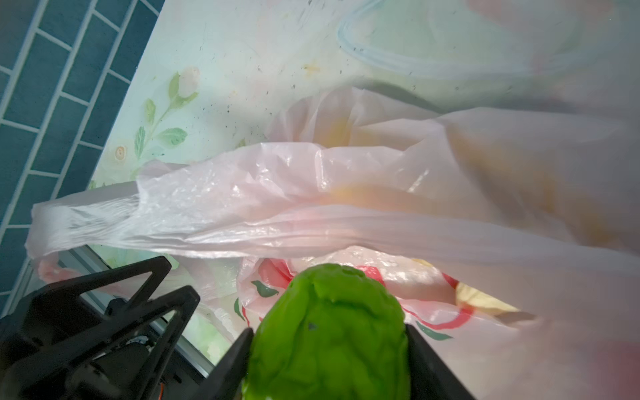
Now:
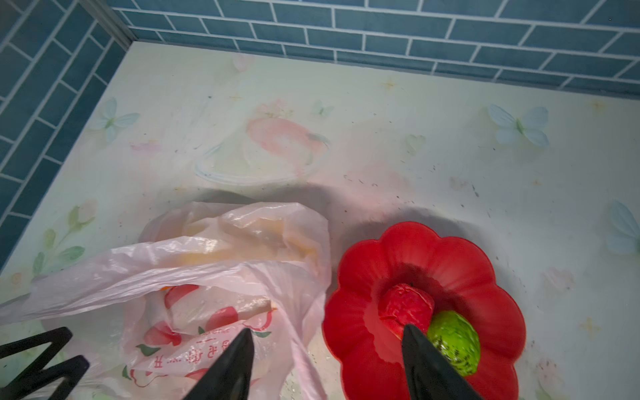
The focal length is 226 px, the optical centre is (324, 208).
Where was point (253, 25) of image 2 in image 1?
out of view
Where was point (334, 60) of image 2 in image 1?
out of view
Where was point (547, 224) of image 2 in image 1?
out of view
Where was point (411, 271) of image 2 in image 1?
out of view
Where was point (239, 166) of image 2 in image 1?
[415, 39]
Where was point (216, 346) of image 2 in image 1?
hidden
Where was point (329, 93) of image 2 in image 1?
out of view
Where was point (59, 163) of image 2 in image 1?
[155, 10]
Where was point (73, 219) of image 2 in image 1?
[173, 91]
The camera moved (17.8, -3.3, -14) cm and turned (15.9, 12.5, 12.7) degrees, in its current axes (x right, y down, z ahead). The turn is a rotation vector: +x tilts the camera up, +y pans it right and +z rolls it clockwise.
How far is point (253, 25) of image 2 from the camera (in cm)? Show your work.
Same point in image 1: out of view, so can't triangulate
Depth ≈ 49.5 cm
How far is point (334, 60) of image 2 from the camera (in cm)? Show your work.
Same point in image 1: out of view, so can't triangulate
Depth ≈ 51.4 cm
